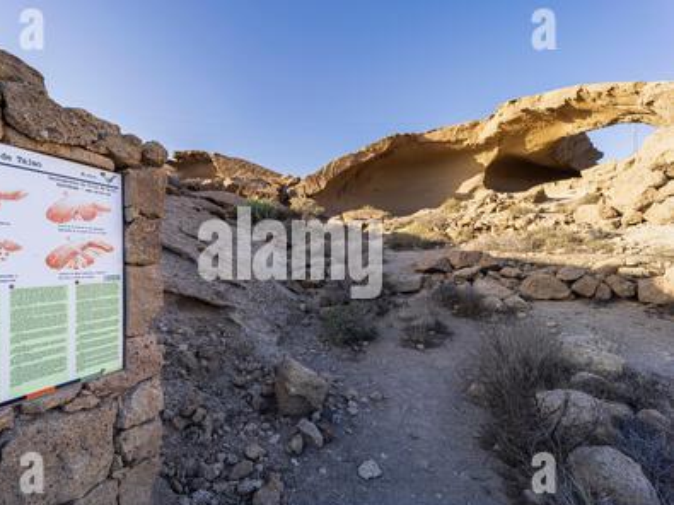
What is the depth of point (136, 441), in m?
2.145
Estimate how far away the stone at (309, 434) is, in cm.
304.4
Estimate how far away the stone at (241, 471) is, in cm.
267.2
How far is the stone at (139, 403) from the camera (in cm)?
215.0
